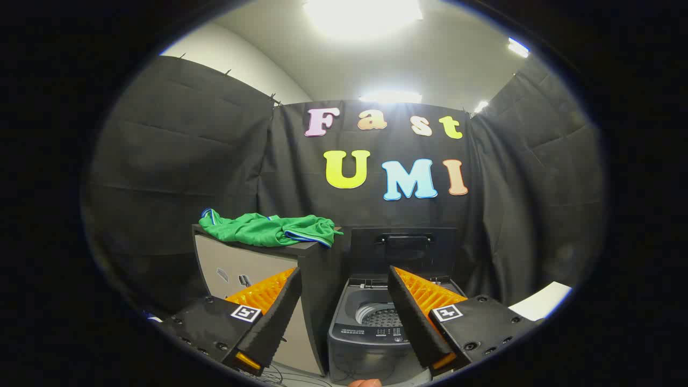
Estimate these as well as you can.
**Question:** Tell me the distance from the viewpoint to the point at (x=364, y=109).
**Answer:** Close to 127.6 centimetres.

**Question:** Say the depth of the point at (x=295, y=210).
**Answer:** Its depth is about 111.9 centimetres.

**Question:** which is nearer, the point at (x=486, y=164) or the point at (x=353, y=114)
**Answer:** The point at (x=486, y=164) is closer to the camera.

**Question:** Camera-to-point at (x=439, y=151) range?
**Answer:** The camera is 112.4 centimetres from the point at (x=439, y=151).

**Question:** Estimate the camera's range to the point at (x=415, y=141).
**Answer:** 115.2 centimetres from the camera.

